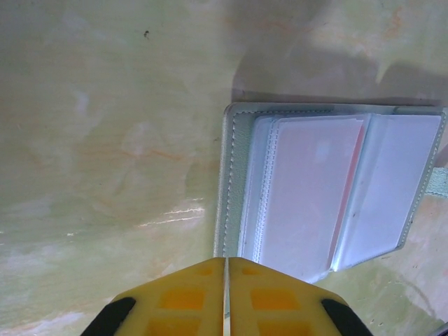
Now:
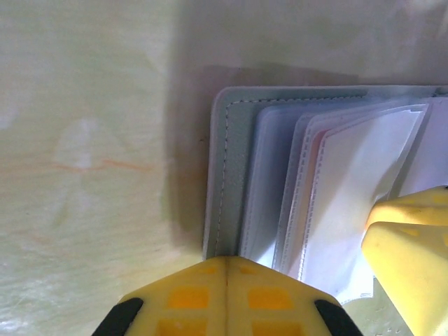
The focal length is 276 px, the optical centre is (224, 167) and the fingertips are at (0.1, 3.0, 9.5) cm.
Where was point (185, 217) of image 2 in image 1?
[202, 196]
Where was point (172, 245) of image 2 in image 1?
[192, 217]
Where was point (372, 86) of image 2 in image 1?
[337, 104]
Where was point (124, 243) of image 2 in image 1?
[159, 212]
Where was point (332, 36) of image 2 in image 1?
[309, 69]
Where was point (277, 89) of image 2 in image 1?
[267, 105]
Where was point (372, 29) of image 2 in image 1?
[339, 65]
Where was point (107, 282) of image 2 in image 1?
[144, 241]
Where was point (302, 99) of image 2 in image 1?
[284, 111]
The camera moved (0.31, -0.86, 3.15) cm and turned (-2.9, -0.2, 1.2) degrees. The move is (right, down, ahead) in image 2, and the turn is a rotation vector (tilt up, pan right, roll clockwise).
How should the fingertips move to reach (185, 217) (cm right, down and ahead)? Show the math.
Match in image 1: (202, 196)
Lens distortion: small
Without the rotation = (202, 196) rotated by (2.9, 0.2, -1.2) degrees = (204, 182)
Disparity in y = 182 − 217 = -35 px
Pixels from centre = 182 − 167 = 15 px
Depth = (focal length × move down − pixels from centre × move ahead) ÷ disparity = (276 × (-0.86) − 15 × 3.15) ÷ (-35) = (-237.36 − 47.25) ÷ (-35) = -284.61 ÷ (-35) = 8.1 cm
Right of the camera = (x − centre x) × depth ÷ focal length = (185 − 224) × 8.1 ÷ 276 = -1.1 cm
Down from the camera = (y − centre y) × depth ÷ focal length = (217 − 167) × 8.1 ÷ 276 = 1.5 cm
Offset = (right, down, depth) − fingertips = (-1.1, 1.5, 8.1) − (0.1, 3.0, 9.5) = (-1.2, -1.5, -1.4) cm
Between the fingers? no
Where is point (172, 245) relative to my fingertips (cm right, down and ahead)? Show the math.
Match in image 1: (192, 217)
Lens distortion: small
Without the rotation = (192, 217) rotated by (2.9, 0.2, -1.2) degrees = (194, 203)
Disparity in y = 203 − 245 = -42 px
Pixels from centre = 203 − 167 = 36 px
Depth = (focal length × move down − pixels from centre × move ahead) ÷ disparity = (276 × (-0.86) − 36 × 3.15) ÷ (-42) = (-237.36 − 113.4) ÷ (-42) = -350.76 ÷ (-42) = 8.4 cm
Right of the camera = (x − centre x) × depth ÷ focal length = (172 − 224) × 8.4 ÷ 276 = -1.6 cm
Down from the camera = (y − centre y) × depth ÷ focal length = (245 − 167) × 8.4 ÷ 276 = 2.4 cm
Offset = (right, down, depth) − fingertips = (-1.6, 2.4, 8.4) − (0.1, 3.0, 9.5) = (-1.7, -0.6, -1.1) cm
Between the fingers? maybe
